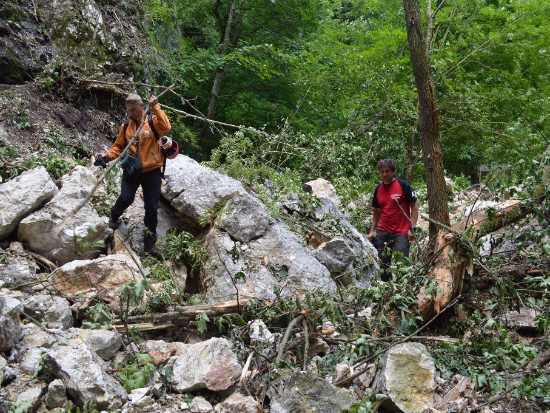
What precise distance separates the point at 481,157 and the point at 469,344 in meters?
9.80

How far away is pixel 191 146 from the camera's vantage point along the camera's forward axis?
11508 mm

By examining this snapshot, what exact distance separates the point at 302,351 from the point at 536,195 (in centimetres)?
280

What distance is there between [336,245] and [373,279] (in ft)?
5.58

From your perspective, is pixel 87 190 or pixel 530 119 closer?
pixel 87 190

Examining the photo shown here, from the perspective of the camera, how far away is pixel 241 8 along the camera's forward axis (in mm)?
13408

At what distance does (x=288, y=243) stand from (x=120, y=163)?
2223 mm

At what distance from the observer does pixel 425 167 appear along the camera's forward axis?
204 inches

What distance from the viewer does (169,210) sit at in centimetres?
659

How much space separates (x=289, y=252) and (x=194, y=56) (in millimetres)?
8255

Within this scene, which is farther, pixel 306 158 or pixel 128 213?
pixel 306 158

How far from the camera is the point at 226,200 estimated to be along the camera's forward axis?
6244mm

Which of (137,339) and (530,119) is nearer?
(137,339)

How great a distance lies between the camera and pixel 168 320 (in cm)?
467

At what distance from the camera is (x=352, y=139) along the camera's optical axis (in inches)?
417

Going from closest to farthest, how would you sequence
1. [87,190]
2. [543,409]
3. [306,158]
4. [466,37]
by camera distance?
1. [543,409]
2. [87,190]
3. [306,158]
4. [466,37]

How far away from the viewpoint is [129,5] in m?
9.82

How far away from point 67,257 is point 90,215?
55cm

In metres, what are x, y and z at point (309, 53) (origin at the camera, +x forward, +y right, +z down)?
(13.02, 0.93, -4.12)

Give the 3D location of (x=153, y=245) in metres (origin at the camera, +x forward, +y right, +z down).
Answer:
(6.03, -1.50, 0.47)

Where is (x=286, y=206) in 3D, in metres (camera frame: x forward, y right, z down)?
(7.13, 0.17, 0.00)

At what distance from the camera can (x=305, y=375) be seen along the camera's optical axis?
343 centimetres

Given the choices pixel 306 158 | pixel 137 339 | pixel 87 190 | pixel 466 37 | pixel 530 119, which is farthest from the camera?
pixel 466 37
